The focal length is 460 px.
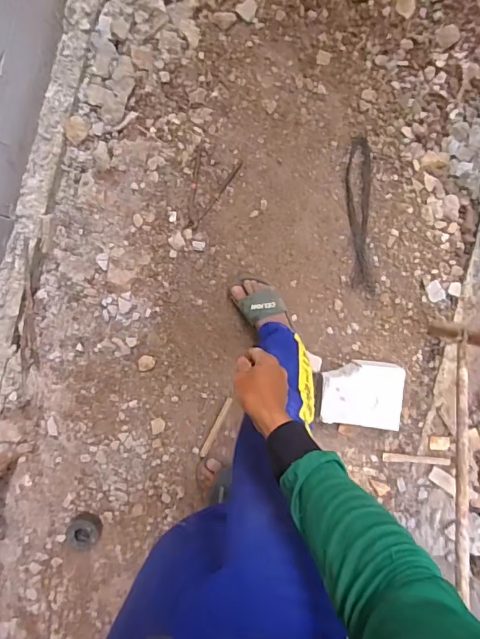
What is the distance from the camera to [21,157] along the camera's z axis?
1186mm

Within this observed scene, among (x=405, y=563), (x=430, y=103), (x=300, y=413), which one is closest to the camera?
(x=405, y=563)

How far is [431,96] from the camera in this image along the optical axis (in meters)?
1.186

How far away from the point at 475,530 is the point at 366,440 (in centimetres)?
34.2

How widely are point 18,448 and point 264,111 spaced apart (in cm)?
114.7

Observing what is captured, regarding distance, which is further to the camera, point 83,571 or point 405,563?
point 83,571

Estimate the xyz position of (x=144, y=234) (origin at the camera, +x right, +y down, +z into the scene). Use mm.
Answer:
(-258, -233, 1263)

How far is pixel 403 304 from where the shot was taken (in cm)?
123.3

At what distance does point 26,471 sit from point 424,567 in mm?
1239

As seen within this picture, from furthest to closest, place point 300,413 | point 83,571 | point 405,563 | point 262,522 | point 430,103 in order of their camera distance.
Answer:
point 83,571, point 430,103, point 300,413, point 262,522, point 405,563

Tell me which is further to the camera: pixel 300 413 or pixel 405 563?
pixel 300 413

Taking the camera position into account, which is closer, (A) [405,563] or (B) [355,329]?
(A) [405,563]

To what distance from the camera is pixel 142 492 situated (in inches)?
51.92

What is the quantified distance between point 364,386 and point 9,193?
102.3 cm

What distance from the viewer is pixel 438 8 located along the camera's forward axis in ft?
3.764

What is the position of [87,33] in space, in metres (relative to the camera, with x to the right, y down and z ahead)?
(-0.404, -0.758, 1.204)

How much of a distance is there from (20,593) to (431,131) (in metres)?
1.696

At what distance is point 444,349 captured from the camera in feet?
3.983

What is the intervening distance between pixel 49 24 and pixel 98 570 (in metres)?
1.439

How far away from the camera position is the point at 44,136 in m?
1.220

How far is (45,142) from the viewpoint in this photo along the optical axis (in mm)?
1225

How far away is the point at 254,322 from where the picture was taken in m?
1.197

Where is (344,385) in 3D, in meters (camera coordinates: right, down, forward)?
(0.264, 0.164, 1.159)
